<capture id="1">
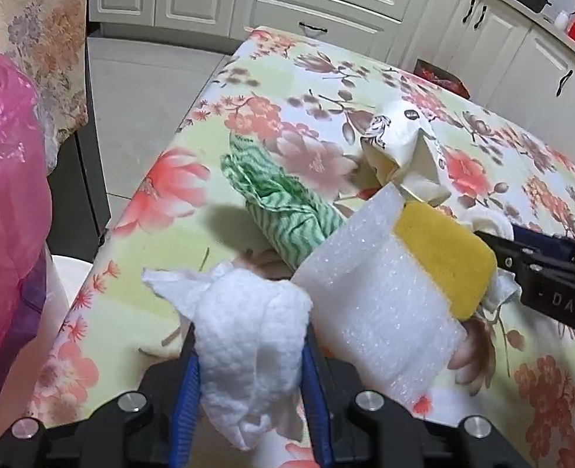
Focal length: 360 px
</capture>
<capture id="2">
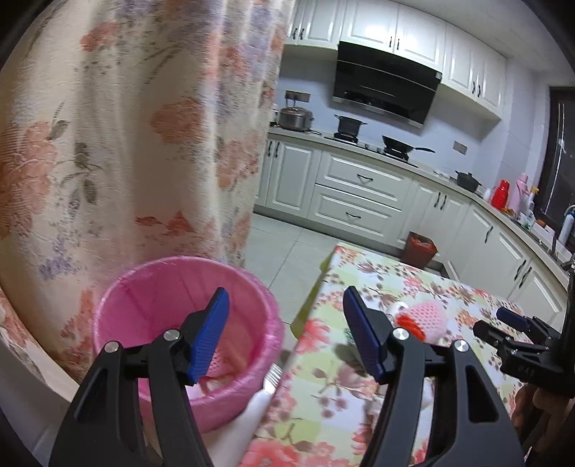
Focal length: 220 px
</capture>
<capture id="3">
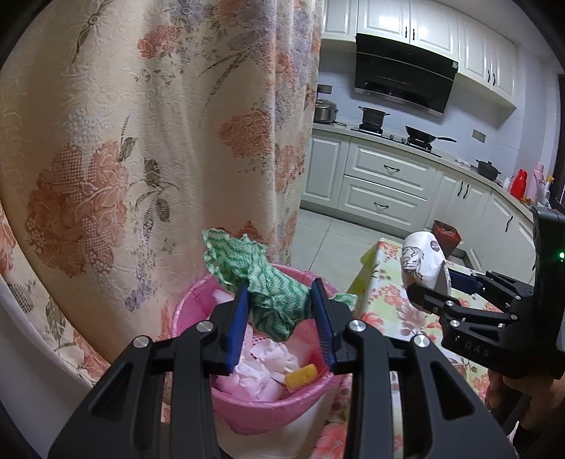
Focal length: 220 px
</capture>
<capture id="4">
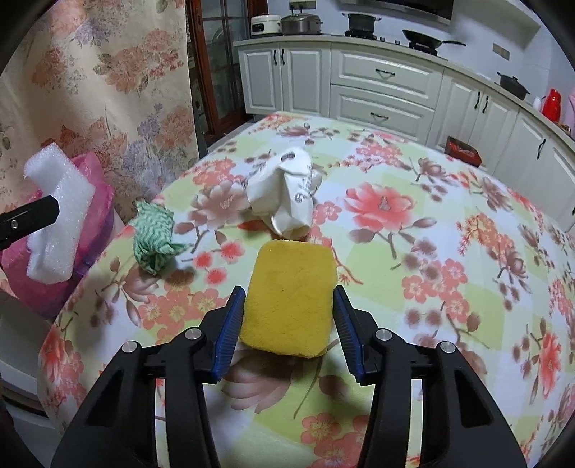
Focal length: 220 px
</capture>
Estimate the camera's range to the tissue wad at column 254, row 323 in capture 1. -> Roughly 10.1 cm
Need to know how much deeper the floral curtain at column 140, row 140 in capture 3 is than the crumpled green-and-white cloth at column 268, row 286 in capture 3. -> Roughly 2.8 cm
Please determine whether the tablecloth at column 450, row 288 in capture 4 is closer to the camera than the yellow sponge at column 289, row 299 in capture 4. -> Nope
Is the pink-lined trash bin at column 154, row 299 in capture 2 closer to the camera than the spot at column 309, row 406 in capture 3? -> Nope
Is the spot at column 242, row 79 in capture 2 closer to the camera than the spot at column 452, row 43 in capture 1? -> Yep
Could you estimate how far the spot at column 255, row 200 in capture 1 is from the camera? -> Roughly 18.7 cm
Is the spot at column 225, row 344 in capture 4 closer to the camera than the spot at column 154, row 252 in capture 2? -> Yep
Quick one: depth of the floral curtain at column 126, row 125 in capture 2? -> Roughly 18.8 cm
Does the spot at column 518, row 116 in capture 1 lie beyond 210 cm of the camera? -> Nope
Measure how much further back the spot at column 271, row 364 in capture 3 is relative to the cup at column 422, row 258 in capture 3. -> Roughly 14.3 cm
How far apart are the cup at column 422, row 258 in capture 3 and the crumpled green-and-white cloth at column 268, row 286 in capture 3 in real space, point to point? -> Roughly 14.5 cm
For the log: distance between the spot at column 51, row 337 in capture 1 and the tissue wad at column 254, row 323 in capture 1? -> Roughly 14.0 cm
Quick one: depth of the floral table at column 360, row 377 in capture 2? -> Roughly 26.6 cm
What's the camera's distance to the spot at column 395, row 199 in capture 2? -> Roughly 156.3 cm
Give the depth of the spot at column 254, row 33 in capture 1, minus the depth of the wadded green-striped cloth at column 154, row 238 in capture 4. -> 24.1 cm
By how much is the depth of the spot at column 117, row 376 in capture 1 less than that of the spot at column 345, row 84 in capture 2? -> 144.7 cm
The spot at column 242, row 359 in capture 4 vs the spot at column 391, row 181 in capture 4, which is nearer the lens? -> The spot at column 242, row 359 in capture 4
